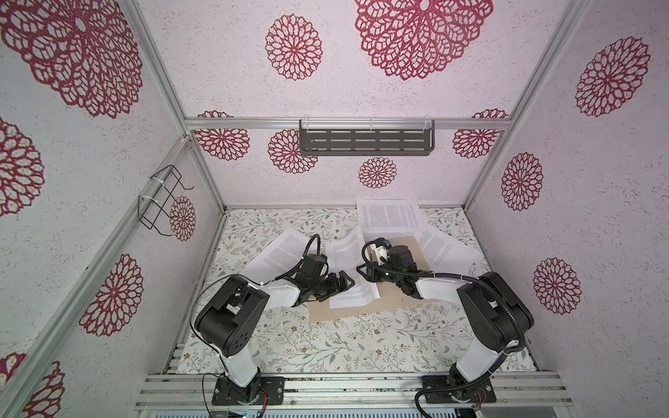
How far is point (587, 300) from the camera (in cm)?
69.8
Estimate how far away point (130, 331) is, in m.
0.720
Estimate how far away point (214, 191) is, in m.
1.177
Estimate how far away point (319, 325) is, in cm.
88.1
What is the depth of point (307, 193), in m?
1.225
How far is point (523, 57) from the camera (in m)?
0.804
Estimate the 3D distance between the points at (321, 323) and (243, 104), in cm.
80.6
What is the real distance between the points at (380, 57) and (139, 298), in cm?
102.3
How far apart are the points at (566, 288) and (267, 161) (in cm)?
111.6
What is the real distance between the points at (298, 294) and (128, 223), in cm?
48.3
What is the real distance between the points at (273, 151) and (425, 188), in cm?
70.8
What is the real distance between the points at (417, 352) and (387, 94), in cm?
86.0
